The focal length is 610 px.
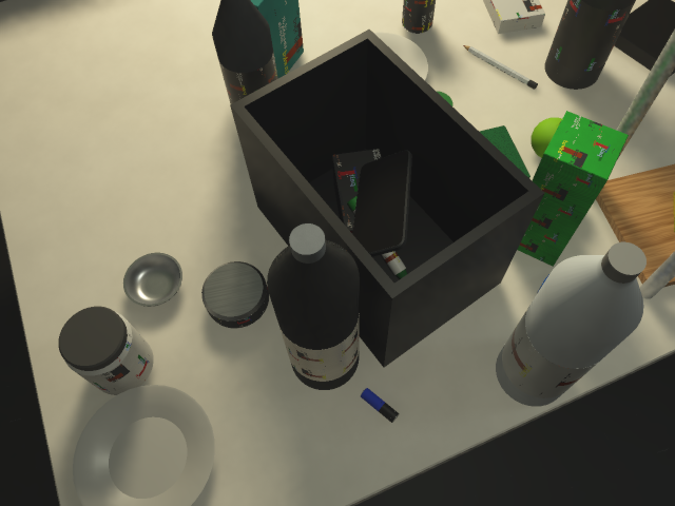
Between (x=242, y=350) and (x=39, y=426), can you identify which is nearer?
(x=242, y=350)

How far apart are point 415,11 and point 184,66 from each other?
395 mm

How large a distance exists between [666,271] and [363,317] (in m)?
0.375

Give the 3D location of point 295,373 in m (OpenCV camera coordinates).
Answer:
(-0.052, 0.151, 0.765)

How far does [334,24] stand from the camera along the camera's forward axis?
106.6 cm

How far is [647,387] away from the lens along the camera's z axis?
148.3 cm

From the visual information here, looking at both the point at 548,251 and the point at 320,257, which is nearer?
the point at 320,257

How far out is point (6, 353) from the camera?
157.2cm

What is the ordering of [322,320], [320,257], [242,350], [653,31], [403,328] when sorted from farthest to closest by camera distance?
1. [653,31]
2. [242,350]
3. [403,328]
4. [322,320]
5. [320,257]

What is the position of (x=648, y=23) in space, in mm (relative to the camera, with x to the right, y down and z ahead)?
(513, -379, 1010)

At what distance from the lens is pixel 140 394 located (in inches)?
29.69

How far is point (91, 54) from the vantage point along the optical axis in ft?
3.444

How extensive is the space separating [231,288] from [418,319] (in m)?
0.251

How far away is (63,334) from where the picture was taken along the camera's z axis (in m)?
0.693

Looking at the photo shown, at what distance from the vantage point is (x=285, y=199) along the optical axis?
0.727 meters

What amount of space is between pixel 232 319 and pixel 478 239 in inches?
13.24

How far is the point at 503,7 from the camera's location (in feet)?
3.387
